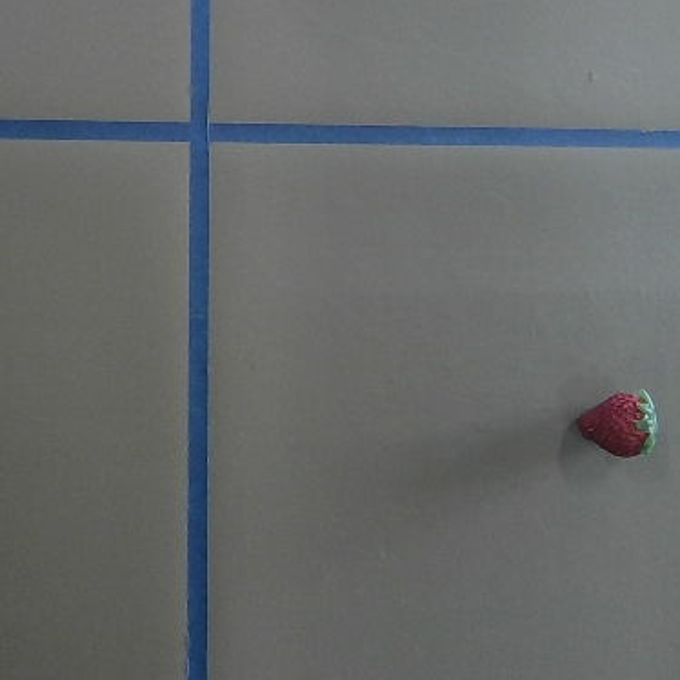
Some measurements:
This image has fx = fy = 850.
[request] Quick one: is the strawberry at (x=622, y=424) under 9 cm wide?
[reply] yep
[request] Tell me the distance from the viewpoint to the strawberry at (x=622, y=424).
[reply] 41.2 cm
